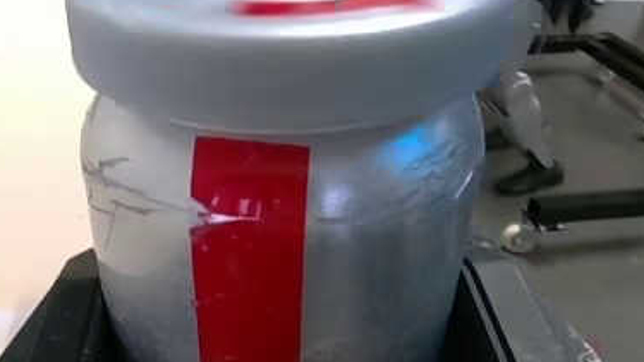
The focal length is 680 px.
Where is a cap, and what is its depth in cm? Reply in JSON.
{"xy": [268, 26], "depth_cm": 6.9}
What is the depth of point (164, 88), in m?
0.07
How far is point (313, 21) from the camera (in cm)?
6.9
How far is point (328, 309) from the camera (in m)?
0.08
